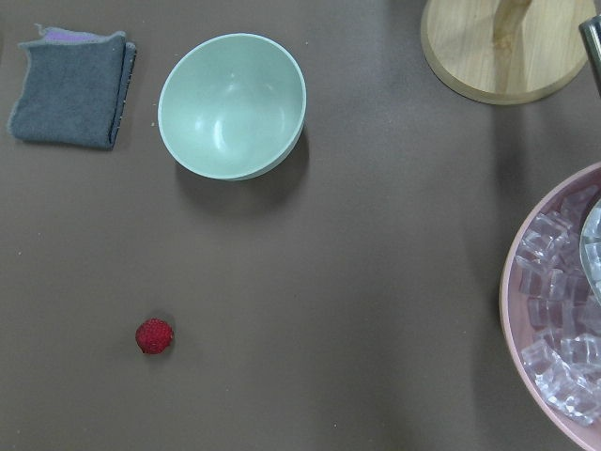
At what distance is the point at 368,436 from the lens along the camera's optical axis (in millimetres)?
362

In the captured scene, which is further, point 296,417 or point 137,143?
point 137,143

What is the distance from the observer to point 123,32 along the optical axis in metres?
0.458

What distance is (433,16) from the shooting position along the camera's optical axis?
40.4cm

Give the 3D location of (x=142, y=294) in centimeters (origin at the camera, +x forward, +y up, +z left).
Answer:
(42.0, -6.8, 15.4)

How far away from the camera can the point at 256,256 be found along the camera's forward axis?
40.6cm

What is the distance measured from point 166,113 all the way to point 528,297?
340 mm

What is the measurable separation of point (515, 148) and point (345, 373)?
0.246m

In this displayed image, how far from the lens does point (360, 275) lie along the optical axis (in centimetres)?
38.6

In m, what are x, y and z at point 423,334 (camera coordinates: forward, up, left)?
(0.368, -0.093, -0.103)

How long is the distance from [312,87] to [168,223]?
0.194m

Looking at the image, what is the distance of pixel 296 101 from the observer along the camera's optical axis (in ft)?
1.270

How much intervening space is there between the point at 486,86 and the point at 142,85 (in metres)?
0.343

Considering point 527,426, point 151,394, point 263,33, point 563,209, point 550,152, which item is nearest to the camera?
point 563,209

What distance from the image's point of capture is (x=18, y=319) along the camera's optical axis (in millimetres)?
439

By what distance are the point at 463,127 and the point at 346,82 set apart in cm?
11.8

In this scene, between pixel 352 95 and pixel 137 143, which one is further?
pixel 137 143

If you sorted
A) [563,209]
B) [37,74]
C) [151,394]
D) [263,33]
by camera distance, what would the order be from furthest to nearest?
[37,74] → [263,33] → [151,394] → [563,209]

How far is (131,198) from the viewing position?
44.0cm

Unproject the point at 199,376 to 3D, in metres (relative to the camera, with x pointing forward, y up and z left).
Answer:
(0.396, -0.139, 0.093)

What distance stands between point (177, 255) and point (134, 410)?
147mm

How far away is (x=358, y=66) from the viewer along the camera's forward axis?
0.421 meters

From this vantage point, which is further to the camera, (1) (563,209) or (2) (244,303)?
(2) (244,303)
